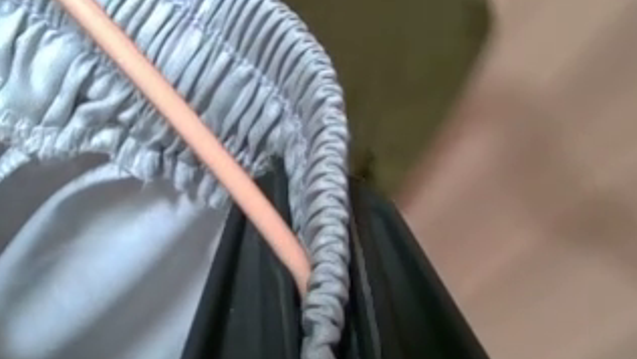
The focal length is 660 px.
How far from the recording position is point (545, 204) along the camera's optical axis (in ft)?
2.21

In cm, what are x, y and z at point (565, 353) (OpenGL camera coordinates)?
(26.6, -19.1, -73.0)

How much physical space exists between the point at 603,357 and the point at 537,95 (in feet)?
0.95

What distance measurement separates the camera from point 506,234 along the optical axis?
2.322ft

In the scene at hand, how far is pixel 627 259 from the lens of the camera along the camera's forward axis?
0.65 m

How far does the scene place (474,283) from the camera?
758 millimetres

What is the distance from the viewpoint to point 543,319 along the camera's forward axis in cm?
72.6

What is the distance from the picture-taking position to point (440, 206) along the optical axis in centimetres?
73.4

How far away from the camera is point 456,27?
636 mm

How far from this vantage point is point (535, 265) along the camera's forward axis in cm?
70.5

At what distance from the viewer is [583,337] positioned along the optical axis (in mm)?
709

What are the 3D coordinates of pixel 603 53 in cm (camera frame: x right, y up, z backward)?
(23.8, 10.5, -58.5)

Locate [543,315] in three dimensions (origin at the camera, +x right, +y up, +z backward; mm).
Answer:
(239, -147, -723)
